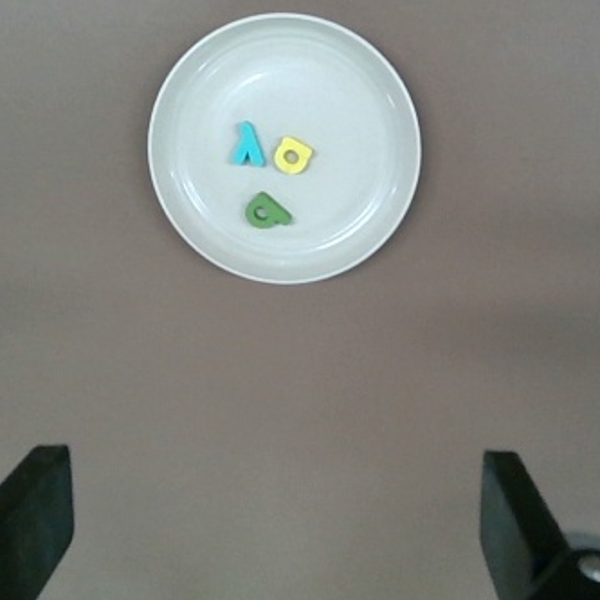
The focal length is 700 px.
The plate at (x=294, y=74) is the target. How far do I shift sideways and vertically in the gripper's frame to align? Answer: 1.1 cm left; 11.9 cm up
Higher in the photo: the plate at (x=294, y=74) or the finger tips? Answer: the plate at (x=294, y=74)
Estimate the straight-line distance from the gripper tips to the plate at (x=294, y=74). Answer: 38.6 cm
